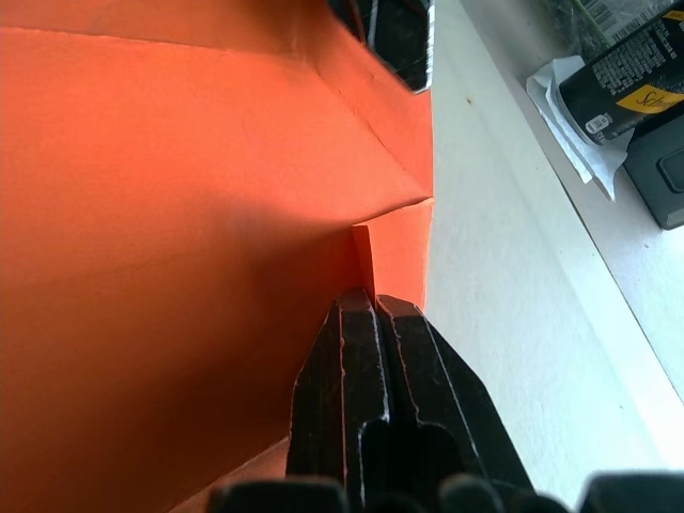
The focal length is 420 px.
How far is point (168,68) located from point (640,77)? Report lengths in cm. Round it. Format: JSON
Answer:
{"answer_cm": 26}
How far is point (544,368) located from point (300,53)? Report lengths in cm. Round it. Format: JSON
Answer:
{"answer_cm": 15}
How far is point (165,172) located from point (172,495)? Report lengths in cm. Round it. Format: JSON
Answer:
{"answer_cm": 7}
Is point (134,121) at less than 5 cm from the camera? Format: JSON
Answer:
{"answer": false}
Depth of point (640,77) from the viewer? Report lengths in cm. Round it. Format: JSON
Answer:
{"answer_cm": 24}
How far away does point (168,68) sit from the point where this was shot? Report lengths in cm. Round it. Format: JSON
Answer:
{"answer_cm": 11}
Guess how far point (165,172) is from the lens. Report lengths in cm. Round it. Format: JSON
Answer:
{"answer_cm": 9}
Guess how far point (544,368) is from the lens. Report lengths in cm. Round it. Format: JSON
Answer:
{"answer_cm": 16}
